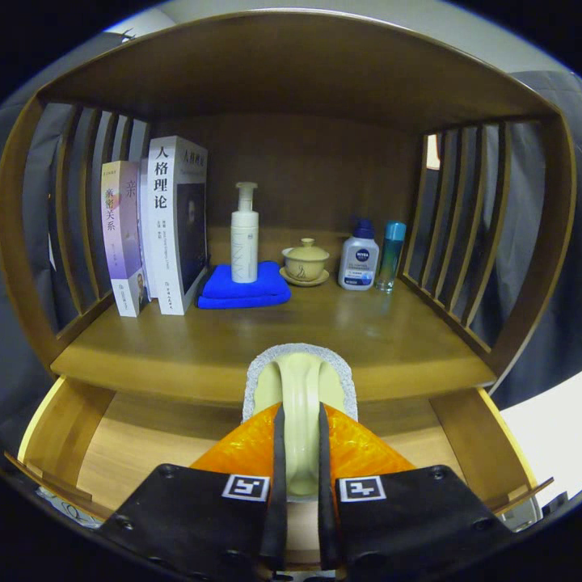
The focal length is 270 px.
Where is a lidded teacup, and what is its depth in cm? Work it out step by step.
Position in the image: (305, 263)
Edge pixels: (284, 260), (326, 263)
Span in pixels = √((326 - 284)² + (263 - 260)²) = 42 px
Real span ≈ 6.9 cm
Distance = focal length × real span / span in pixels = 270 × 6.9 / 42 = 44.4 cm
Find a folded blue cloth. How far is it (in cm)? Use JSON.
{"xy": [244, 288], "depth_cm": 36.6}
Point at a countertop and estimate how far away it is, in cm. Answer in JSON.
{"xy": [175, 351], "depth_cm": 26.0}
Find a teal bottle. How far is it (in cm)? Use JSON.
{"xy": [390, 255], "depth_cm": 43.1}
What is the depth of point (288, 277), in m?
0.44
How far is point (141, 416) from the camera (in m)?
0.28
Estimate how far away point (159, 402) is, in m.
0.31
